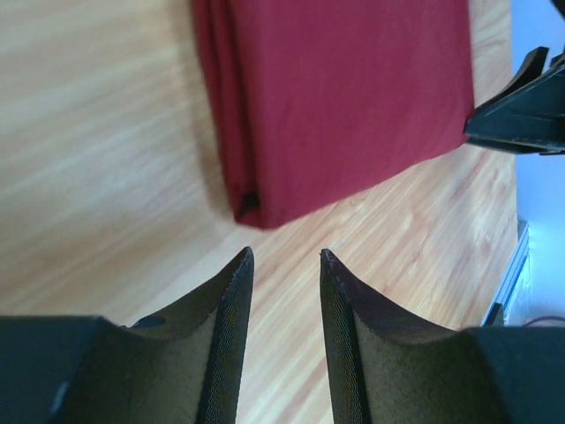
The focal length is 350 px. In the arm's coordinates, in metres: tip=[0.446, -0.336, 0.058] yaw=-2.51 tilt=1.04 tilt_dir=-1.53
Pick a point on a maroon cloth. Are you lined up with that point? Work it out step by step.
Maroon cloth: at (336, 94)
Going straight down, the gripper lands at: (230, 249)
Gap right in the picture ≈ 0.046 m
Gap up in the picture ≈ 0.082 m
Picture right, in the arm's axes = (cos(yaw), sin(yaw)) = (cos(-2.51), sin(-2.51)) = (-0.807, -0.590)
Picture up, in the arm's axes = (-sin(yaw), cos(yaw)) = (0.590, -0.807)
Move = gap right * picture right + gap up * picture up = 0.046 * (-0.807, -0.590) + 0.082 * (0.590, -0.807) = (0.011, -0.093) m
Target = tip + move = (0.446, -0.336) + (0.011, -0.093) = (0.457, -0.429) m
Distance to move = sqrt(0.011^2 + (-0.093)^2) = 0.094 m
Lined up (within 0.02 m)? 0.094 >= 0.02, so no
